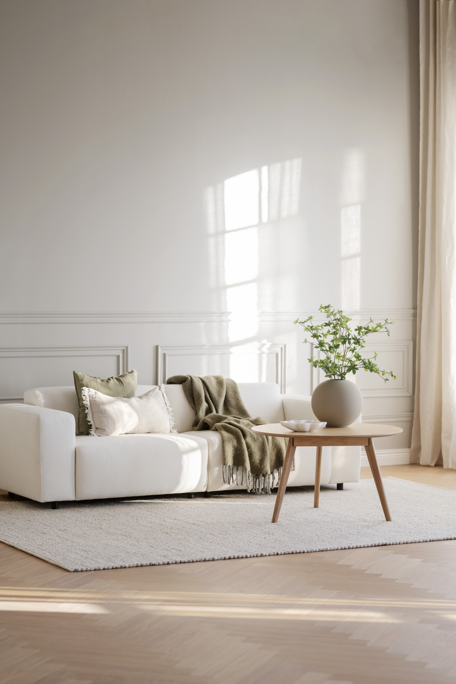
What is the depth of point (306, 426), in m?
9.303
